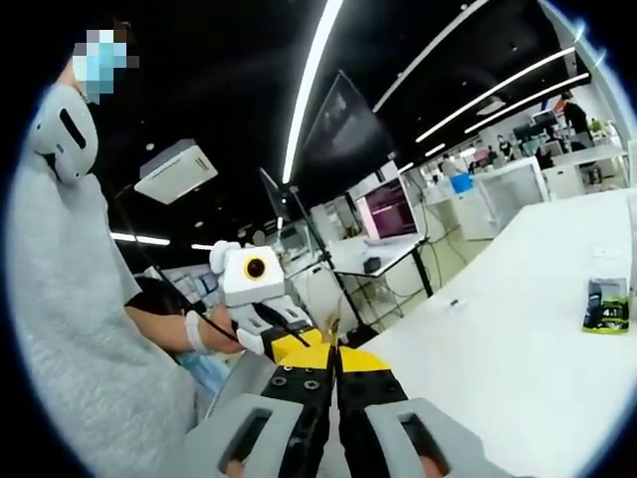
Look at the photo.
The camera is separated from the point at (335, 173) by 92 centimetres.
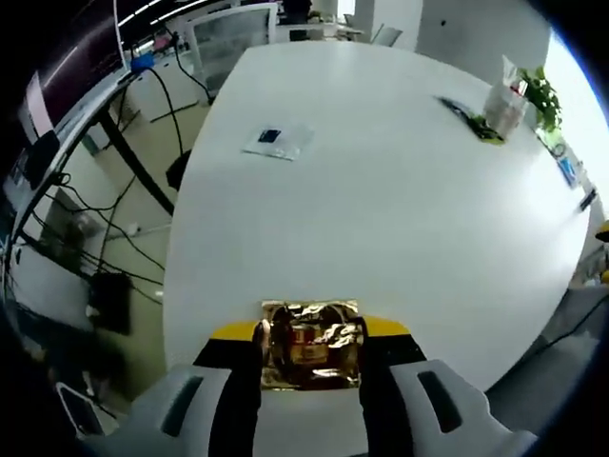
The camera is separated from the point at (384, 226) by 15 centimetres.
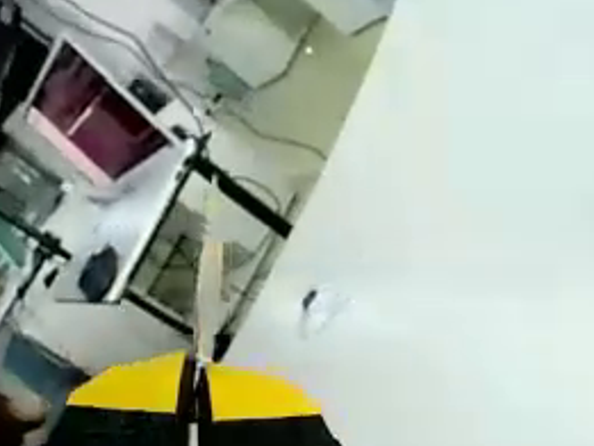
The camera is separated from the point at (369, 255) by 45 centimetres.
